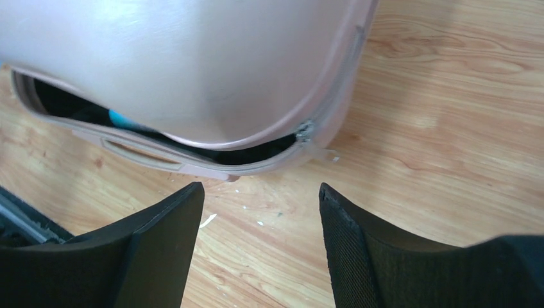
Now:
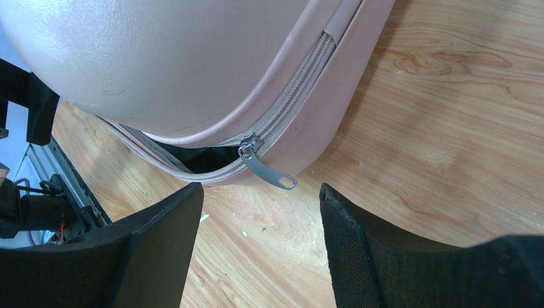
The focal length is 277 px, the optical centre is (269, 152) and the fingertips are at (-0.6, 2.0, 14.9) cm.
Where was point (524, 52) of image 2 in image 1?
[472, 34]
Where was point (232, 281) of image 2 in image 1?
[256, 270]
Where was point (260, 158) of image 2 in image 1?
[314, 140]
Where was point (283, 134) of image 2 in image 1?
[330, 117]
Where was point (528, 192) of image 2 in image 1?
[495, 138]
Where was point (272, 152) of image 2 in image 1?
[321, 134]
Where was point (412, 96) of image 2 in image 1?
[394, 76]
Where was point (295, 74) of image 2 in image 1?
[340, 64]
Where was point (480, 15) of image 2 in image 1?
[435, 7]
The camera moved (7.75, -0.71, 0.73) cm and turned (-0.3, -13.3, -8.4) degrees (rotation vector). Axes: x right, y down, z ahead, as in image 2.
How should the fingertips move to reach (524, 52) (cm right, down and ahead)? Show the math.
Same point in image 1: (472, 34)
Lens distortion: small
Corrected for the turn = (472, 34) rotated by (0.3, 13.3, 8.4) degrees = (616, 47)
Shift in x = 616 − 524 = 92 px
Pixels from centre = 616 − 269 = 347 px
Depth = (focal length × move right − pixels from centre × move ahead) ÷ shift = (277 × 7.75 − 347 × 0.73) ÷ 92 = (2146.75 − 253.31) ÷ 92 = 1893.44 ÷ 92 = 20.6 cm
Right of the camera ≈ 19.2 cm
Down from the camera ≈ -7.5 cm
Offset = (right, down, depth) − fingertips = (19.2, -7.5, 20.6) − (-0.6, 2.0, 14.9) = (19.8, -9.5, 5.7) cm
If I closed now, would that point be between the fingertips? no
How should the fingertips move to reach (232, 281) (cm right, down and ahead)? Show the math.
Same point in image 1: (256, 270)
Lens distortion: small
Corrected for the turn = (256, 270) rotated by (0.3, 13.3, 8.4) degrees = (303, 271)
Shift in x = 303 − 232 = 71 px
Pixels from centre = 303 − 269 = 34 px
Depth = (focal length × move right − pixels from centre × move ahead) ÷ shift = (277 × 7.75 − 34 × 0.73) ÷ 71 = (2146.75 − 24.82) ÷ 71 = 2121.93 ÷ 71 = 29.9 cm
Right of the camera = (x − centre x) × depth ÷ focal length = (232 − 269) × 29.9 ÷ 277 = -4.0 cm
Down from the camera = (y − centre y) × depth ÷ focal length = (281 − 152) × 29.9 ÷ 277 = 13.9 cm
Offset = (right, down, depth) − fingertips = (-4.0, 13.9, 29.9) − (-0.6, 2.0, 14.9) = (-3.4, 11.9, 15.0) cm
If I closed now, would that point be between the fingertips? no
